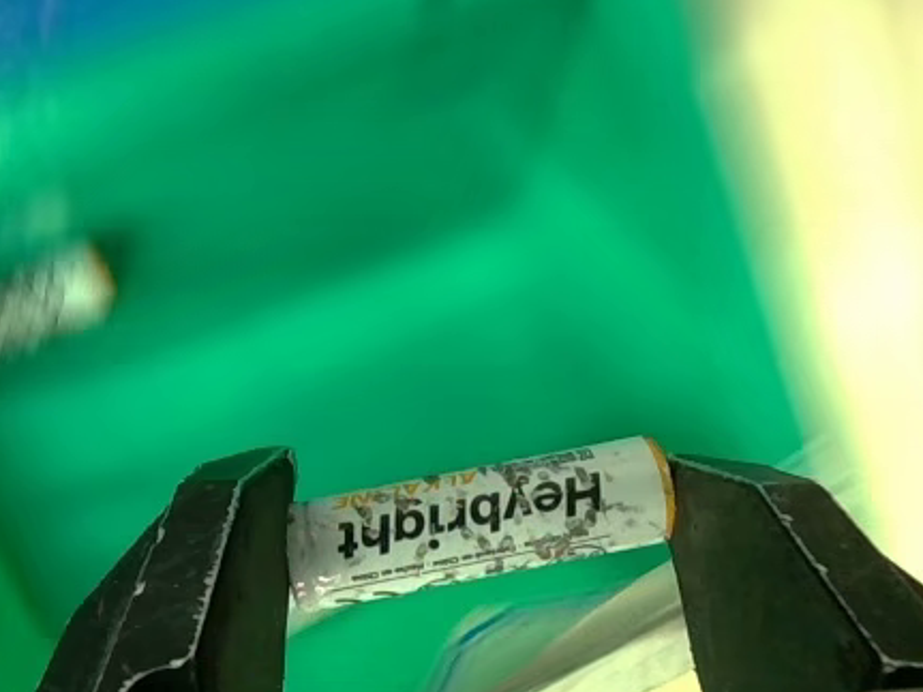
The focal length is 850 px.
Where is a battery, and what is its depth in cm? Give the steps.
Location: (589, 500)
Opposite edges: (468, 469), (489, 574)
Apparent span = √((489 - 468)² + (574 - 469)²) = 107 px
Actual span ≈ 1.3 cm
Distance = focal length · actual span / apparent span = 850 · 1.3 / 107 = 10.3 cm
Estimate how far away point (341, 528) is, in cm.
10.9
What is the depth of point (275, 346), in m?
0.181
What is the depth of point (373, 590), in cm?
10.7
